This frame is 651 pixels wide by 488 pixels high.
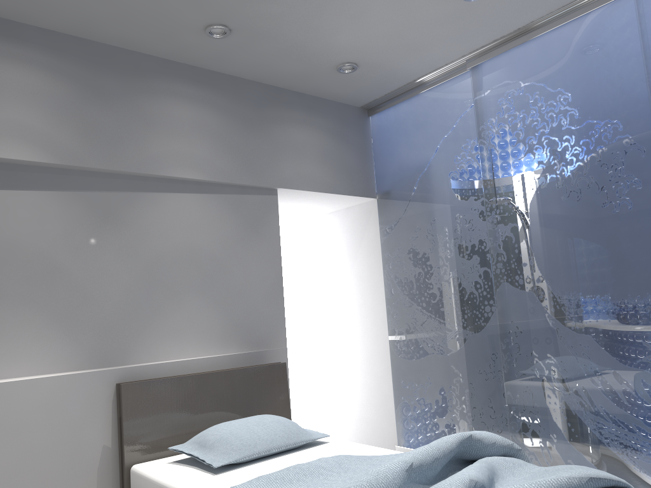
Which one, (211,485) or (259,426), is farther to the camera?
(259,426)

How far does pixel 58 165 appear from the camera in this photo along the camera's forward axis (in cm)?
304

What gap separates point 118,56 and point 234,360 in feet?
6.40

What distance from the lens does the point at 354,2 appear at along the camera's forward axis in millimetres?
3030

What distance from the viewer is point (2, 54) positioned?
2.90 m

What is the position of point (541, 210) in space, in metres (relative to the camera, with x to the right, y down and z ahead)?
(1.29, -0.20, 3.37)

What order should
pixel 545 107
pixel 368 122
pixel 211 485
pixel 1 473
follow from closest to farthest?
pixel 211 485 < pixel 1 473 < pixel 545 107 < pixel 368 122

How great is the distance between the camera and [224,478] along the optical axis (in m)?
2.47

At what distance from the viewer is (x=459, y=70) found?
3.89 metres

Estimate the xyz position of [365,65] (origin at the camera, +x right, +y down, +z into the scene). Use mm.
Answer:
(273, -1207, 3816)

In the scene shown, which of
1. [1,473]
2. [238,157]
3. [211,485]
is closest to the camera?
[211,485]

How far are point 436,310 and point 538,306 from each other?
811mm

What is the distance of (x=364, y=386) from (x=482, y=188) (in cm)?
193

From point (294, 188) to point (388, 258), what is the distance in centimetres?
96

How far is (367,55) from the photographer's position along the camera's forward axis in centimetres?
367

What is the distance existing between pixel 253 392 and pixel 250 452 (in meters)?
0.70

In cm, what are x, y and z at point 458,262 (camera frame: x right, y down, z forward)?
(91, 12, 388)

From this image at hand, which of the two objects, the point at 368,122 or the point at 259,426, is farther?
the point at 368,122

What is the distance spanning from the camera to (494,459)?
2.14 m

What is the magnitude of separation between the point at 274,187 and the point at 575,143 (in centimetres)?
192

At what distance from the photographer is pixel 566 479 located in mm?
1823

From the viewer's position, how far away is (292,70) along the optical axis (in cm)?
380
